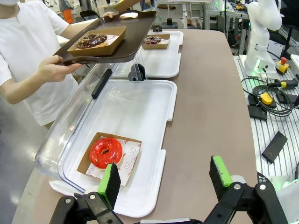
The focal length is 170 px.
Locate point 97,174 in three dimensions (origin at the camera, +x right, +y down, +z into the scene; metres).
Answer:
(-0.136, 0.158, 0.417)

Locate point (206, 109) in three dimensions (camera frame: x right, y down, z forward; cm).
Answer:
(18.6, -1.4, 52.6)

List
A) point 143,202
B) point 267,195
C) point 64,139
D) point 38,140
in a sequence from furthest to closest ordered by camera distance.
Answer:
point 38,140 > point 143,202 > point 64,139 > point 267,195

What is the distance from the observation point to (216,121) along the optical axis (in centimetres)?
49.1

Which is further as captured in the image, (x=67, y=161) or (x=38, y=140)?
(x=38, y=140)

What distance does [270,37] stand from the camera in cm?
163.7

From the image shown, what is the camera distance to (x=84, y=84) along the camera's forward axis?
0.385 m

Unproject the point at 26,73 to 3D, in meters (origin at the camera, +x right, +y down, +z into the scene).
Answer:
(-0.518, -0.174, 0.567)

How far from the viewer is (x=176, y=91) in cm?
55.8

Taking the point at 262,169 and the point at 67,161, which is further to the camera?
the point at 262,169

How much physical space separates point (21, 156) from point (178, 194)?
2001 mm

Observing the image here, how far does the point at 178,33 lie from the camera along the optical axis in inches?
34.90

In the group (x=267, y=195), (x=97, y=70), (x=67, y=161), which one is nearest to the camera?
(x=267, y=195)

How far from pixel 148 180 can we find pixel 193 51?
0.645 m

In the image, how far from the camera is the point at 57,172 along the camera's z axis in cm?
26.3

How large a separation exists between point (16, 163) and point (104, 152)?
1.856 metres

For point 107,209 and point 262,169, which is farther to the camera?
point 262,169

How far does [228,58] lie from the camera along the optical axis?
712mm

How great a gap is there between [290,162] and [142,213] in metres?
0.587

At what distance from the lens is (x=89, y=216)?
9.7 cm

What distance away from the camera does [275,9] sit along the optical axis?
51.6cm

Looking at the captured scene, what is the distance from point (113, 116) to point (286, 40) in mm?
2442

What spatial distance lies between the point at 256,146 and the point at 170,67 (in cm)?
47.6
